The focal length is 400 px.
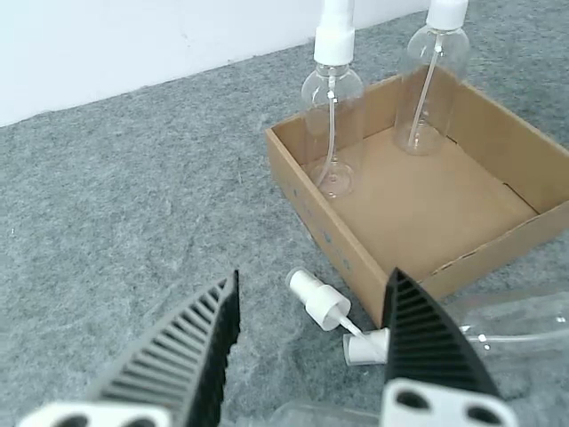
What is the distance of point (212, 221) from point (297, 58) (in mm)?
243

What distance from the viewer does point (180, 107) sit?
0.44 m

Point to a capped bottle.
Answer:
(332, 97)

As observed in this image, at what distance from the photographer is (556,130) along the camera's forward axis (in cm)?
35.7

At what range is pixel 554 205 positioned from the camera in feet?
0.94

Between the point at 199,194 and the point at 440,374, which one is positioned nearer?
the point at 440,374

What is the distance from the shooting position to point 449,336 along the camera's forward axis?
9.3 cm

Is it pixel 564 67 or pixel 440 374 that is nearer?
pixel 440 374

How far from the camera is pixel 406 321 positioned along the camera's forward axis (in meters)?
0.10

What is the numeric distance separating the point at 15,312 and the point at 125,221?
4.15 inches

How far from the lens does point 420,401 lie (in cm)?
7.5

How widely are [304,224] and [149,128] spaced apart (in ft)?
0.69

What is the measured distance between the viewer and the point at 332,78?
0.874ft

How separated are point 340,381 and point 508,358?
100 mm

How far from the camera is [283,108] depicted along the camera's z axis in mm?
420

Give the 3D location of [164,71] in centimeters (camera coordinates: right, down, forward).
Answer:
(-14.6, -17.8, 49.2)

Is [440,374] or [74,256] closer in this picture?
[440,374]

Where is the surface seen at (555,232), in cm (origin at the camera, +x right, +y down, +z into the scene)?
(18.6, 1.1, 27.5)
